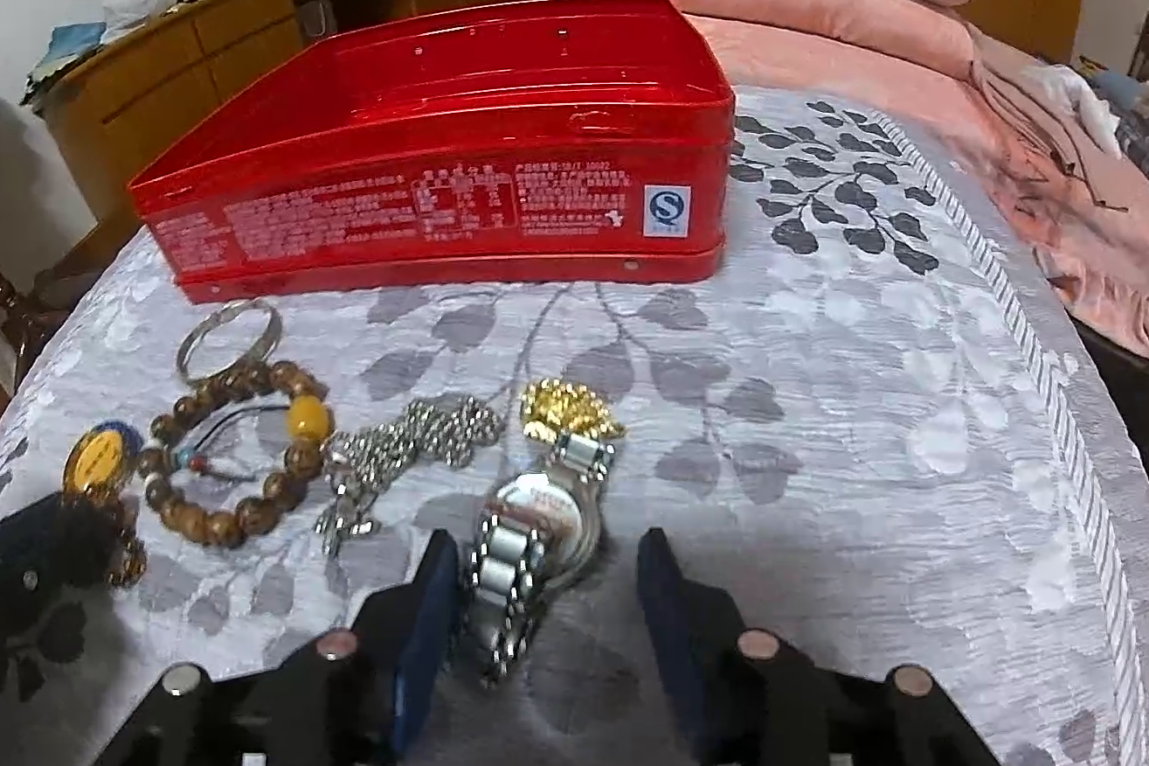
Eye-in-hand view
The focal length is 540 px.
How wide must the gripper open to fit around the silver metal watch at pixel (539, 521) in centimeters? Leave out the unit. 2.7
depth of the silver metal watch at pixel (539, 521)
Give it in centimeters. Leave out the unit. 12.3
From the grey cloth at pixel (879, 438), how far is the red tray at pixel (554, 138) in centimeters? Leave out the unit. 13.0
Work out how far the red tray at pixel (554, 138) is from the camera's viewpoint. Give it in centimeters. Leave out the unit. 14.3
